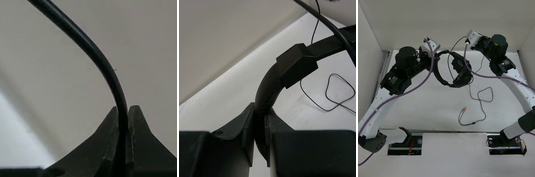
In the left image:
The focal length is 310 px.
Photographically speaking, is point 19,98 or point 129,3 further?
point 19,98

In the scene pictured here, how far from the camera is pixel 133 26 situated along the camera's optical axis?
46.3 cm

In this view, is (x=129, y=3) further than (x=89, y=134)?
No

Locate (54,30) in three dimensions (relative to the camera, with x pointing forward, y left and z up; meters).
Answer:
(0.529, 0.055, 0.097)

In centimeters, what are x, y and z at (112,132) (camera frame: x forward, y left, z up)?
(10.8, -0.8, -1.5)

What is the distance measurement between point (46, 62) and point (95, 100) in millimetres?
111

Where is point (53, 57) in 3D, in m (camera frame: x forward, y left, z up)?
(0.555, 0.060, 0.055)

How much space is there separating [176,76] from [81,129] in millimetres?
223

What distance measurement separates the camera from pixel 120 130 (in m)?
0.111

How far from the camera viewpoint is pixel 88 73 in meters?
0.537

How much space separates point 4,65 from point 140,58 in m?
0.273

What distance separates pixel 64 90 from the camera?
1.897 feet

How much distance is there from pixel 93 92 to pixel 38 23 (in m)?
0.151

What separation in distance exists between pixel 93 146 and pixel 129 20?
0.389m

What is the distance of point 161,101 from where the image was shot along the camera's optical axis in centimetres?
49.8

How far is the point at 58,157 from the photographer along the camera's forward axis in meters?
0.657

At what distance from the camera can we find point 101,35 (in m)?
0.494

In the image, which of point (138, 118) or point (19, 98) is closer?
point (138, 118)

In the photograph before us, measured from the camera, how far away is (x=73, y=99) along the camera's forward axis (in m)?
0.578

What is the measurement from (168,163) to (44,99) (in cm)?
54.0

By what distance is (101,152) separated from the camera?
9.1 cm

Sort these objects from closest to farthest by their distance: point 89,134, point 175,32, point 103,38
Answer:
point 175,32, point 103,38, point 89,134

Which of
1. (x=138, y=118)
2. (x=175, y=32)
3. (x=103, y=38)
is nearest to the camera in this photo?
(x=138, y=118)
